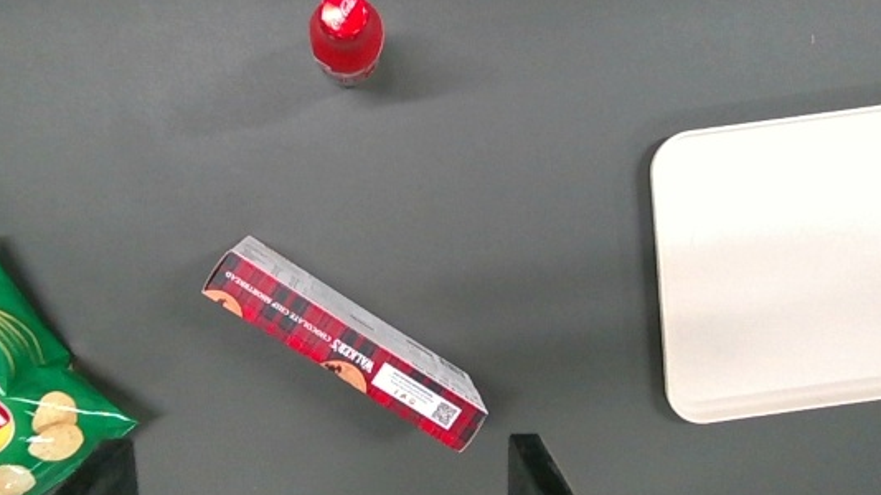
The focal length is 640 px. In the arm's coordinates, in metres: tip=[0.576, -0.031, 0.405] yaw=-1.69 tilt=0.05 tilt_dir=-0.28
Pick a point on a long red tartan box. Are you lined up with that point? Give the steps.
Long red tartan box: pixel (258, 286)
Spot straight below the gripper: (344, 240)
Error right in the picture: about -0.064 m
Error up in the picture: about -0.024 m
Picture right, in the arm's axes = (cos(yaw), sin(yaw)) = (cos(-1.69), sin(-1.69)) = (-0.119, -0.993)
Picture up, in the arm's axes = (-sin(yaw), cos(yaw)) = (0.993, -0.119)
Move = error right * picture right + error up * picture up = -0.064 * (-0.119, -0.993) + (-0.024) * (0.993, -0.119) = (-0.016, 0.066) m
Goal = tip + move = (0.576, -0.031) + (-0.016, 0.066) = (0.560, 0.035) m
Length of the move = sqrt((-0.016)^2 + 0.066^2) = 0.068 m
Lined up (within 0.02 m)? 0.068 >= 0.02, so no
